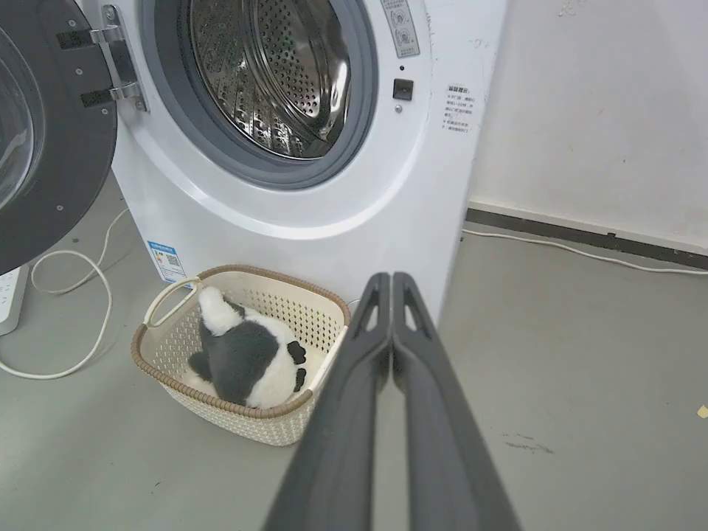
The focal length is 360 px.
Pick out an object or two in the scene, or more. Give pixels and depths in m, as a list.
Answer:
- washing machine door (1, 133): 0.448 m
- cream perforated basket (163, 346): 0.605 m

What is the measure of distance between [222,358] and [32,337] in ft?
1.55

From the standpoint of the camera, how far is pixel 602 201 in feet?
2.86

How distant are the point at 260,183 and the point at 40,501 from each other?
555 mm

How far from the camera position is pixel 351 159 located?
49.5 centimetres

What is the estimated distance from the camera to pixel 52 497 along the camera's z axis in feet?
1.73

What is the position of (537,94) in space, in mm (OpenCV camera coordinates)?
(417, -391, 786)

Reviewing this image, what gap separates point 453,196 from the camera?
0.44 metres

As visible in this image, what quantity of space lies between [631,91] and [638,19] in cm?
13.6

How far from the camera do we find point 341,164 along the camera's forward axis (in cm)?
50.0

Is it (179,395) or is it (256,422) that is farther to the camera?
(179,395)

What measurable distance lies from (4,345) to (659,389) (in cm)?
126.8

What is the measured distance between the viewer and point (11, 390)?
66.2 centimetres

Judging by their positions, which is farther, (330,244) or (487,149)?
(487,149)

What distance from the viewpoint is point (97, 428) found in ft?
1.98

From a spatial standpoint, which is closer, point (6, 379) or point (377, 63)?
point (377, 63)

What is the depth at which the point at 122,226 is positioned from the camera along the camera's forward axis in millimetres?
1055

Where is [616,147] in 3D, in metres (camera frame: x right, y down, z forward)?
(0.611, -0.277, 0.788)
